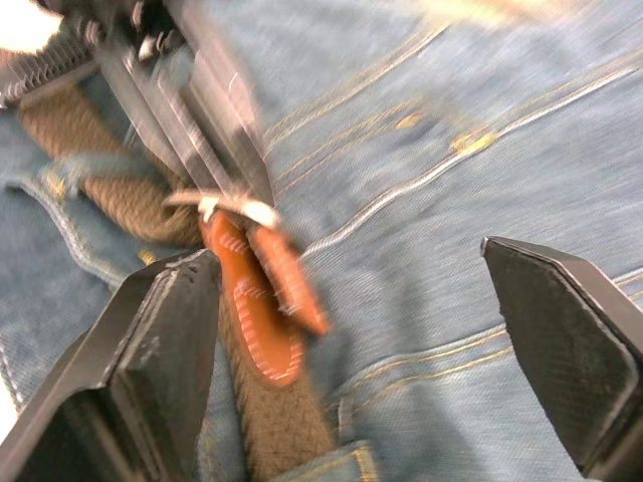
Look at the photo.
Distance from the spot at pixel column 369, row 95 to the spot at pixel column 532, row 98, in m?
0.09 m
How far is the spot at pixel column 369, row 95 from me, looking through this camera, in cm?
21 cm
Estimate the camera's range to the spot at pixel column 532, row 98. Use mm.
209 mm
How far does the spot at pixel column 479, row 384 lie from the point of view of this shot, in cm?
13 cm
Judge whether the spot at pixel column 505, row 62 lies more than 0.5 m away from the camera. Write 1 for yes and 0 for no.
0
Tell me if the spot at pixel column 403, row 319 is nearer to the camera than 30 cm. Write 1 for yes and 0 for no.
1
